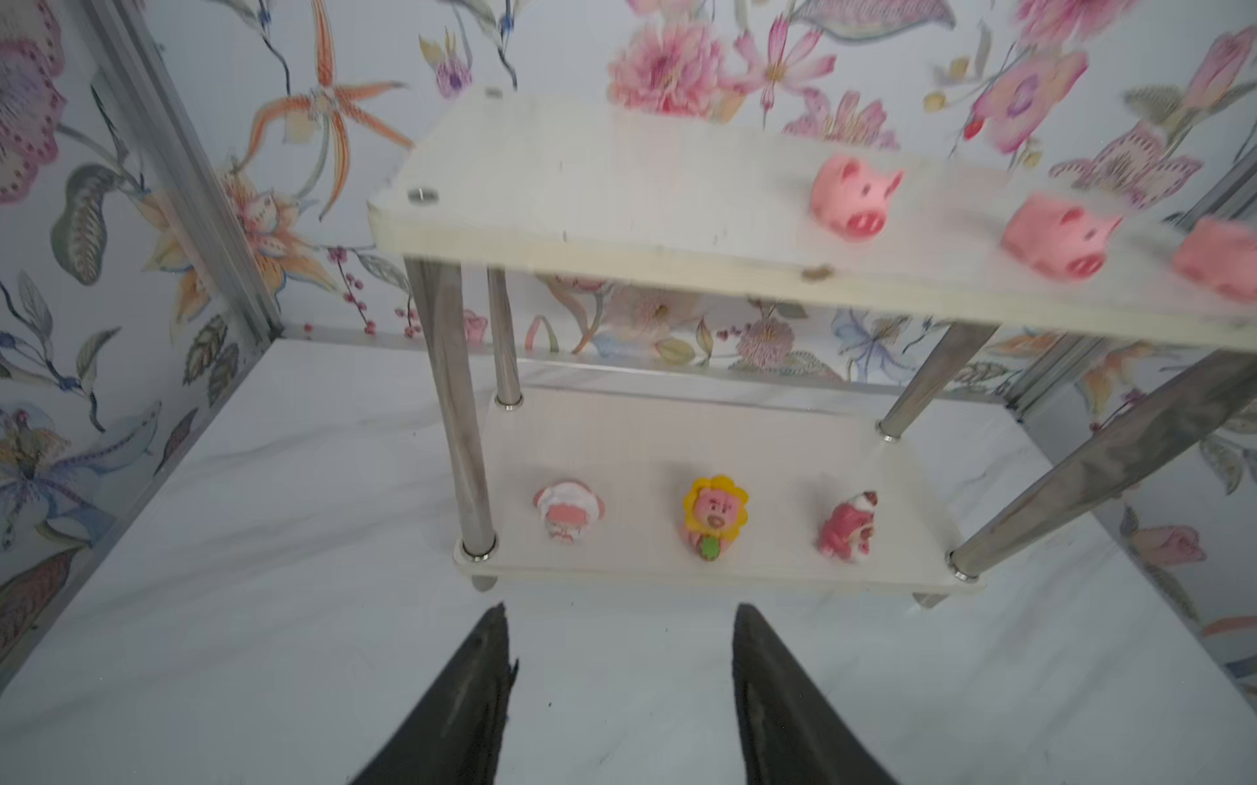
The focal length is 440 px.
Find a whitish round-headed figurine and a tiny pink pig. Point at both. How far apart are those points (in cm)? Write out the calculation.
Whitish round-headed figurine: at (569, 505), depth ~ 35.3 cm
Tiny pink pig: at (853, 189), depth ~ 20.4 cm
Gap in the image plane ~ 23.1 cm
Depth gap = 35.3 - 20.4 = 14.9 cm
Distance = sqrt(gap in the image plane**2 + depth gap**2) = sqrt(23.1**2 + 14.9**2) = 27.5 cm
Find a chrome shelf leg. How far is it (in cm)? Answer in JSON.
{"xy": [966, 336], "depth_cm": 43.3}
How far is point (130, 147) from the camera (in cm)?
43.4
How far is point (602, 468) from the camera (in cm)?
44.8
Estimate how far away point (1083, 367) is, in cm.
68.2
